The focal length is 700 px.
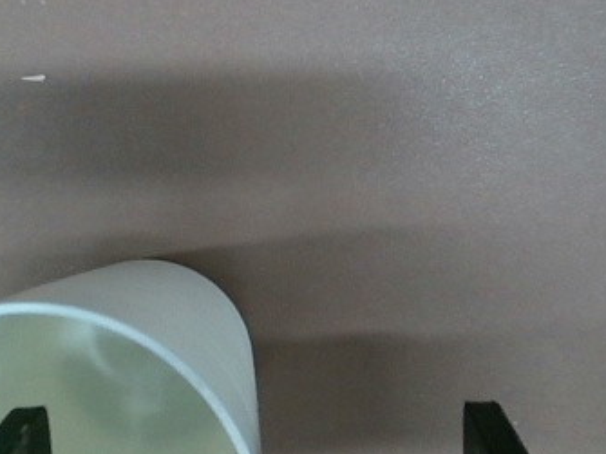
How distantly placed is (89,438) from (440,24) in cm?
14.8

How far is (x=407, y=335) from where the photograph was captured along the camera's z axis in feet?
0.64

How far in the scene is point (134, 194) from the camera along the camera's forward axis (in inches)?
7.45

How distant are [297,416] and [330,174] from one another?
0.222ft

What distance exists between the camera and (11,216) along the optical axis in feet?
0.63

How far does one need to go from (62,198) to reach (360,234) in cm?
8.1

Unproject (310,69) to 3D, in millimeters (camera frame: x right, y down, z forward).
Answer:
(2, -42, 183)

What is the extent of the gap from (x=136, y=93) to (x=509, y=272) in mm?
111

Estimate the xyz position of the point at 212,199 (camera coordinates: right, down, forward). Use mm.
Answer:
(-24, -8, 189)

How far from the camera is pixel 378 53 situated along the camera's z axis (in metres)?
0.18

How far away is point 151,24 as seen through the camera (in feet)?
0.60

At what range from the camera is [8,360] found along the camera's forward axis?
180mm

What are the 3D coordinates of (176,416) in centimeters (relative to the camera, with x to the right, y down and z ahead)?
(-3.5, 5.2, 19.9)

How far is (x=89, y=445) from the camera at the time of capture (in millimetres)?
198

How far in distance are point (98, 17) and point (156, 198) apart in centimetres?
5.1

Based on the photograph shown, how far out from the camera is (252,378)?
161 mm

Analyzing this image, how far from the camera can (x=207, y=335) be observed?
13.8 centimetres

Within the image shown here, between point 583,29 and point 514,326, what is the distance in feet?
0.27
